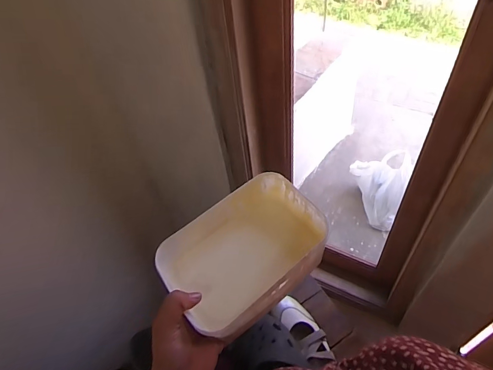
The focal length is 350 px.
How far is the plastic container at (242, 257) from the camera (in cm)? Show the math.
Edges: (184, 313), (323, 214)
Real span ~ 21.9 cm
Span in pixels = sqrt((323 - 184)**2 + (313 - 214)**2) = 171 px
Depth = focal length * real span / span in pixels = 350 * 21.9 / 171 = 44.8 cm
